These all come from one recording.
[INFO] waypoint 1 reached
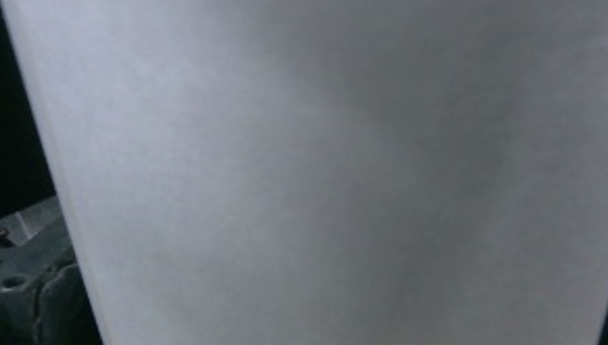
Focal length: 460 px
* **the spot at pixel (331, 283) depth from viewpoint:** 0.045 metres.
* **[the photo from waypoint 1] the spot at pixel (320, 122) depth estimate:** 0.038 metres.
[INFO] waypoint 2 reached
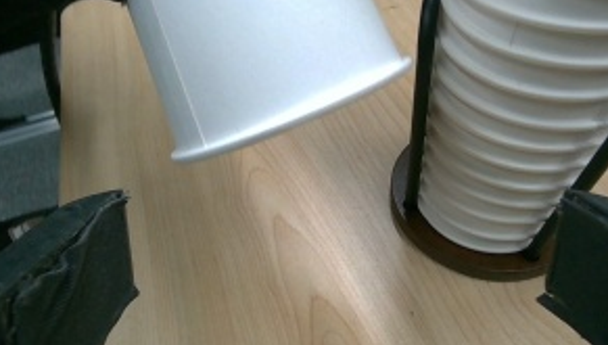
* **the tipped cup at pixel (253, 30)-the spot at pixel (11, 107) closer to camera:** The tipped cup at pixel (253, 30).
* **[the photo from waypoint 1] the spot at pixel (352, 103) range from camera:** 0.037 metres.
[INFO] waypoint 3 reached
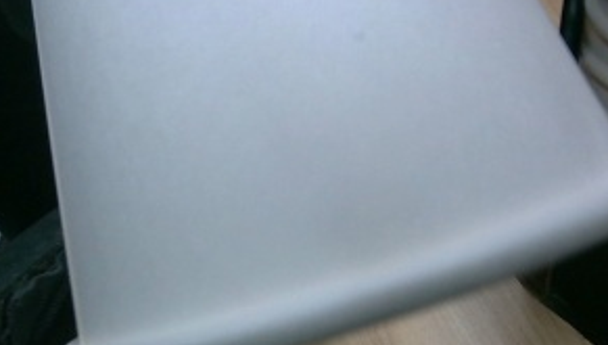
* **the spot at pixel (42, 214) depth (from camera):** 0.428 metres.
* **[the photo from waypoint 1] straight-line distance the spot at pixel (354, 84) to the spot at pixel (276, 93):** 0.006 metres.
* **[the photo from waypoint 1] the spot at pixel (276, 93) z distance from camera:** 0.038 metres.
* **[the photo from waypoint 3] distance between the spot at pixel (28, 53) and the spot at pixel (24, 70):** 0.014 metres.
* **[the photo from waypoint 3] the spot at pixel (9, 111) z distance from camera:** 0.353 metres.
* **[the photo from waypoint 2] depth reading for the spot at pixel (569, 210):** 0.077 metres.
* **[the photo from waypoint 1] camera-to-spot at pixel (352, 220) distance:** 0.042 metres.
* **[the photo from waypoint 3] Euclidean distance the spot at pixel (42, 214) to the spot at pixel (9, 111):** 0.117 metres.
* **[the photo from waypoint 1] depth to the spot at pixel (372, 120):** 0.038 metres.
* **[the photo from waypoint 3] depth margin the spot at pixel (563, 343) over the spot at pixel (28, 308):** 0.137 metres.
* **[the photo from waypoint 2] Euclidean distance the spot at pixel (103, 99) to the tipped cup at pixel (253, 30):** 0.283 metres.
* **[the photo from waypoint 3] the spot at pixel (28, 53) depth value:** 0.330 metres.
